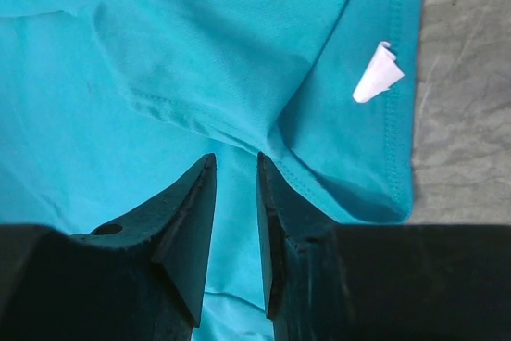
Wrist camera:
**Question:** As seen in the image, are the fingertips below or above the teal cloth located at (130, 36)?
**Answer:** In the image, the fingertips are below the teal cloth located at (130, 36).

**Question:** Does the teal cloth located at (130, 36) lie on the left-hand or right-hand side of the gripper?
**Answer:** Confirmed: left.

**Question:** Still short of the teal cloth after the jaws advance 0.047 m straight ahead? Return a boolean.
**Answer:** true

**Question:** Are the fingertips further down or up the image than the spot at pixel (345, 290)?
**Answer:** In the image, the fingertips appear further up.

